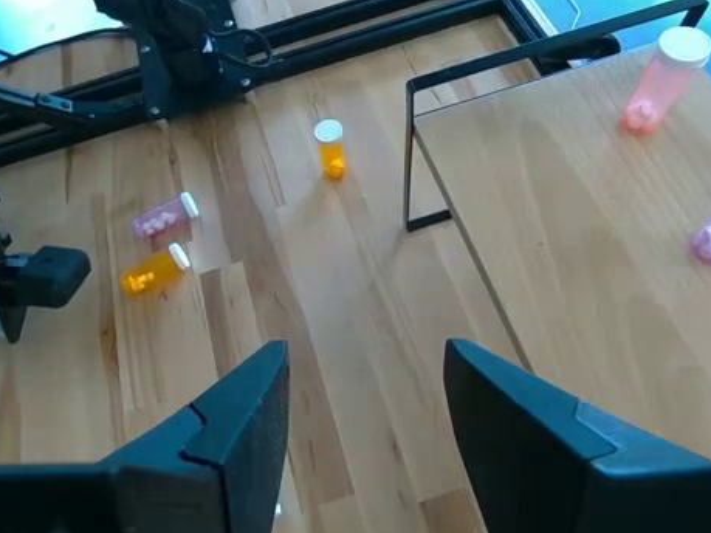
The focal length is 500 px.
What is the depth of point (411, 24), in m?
0.581
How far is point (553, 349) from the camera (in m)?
0.268
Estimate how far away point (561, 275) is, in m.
0.286
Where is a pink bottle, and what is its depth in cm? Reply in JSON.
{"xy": [683, 50], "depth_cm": 27.0}
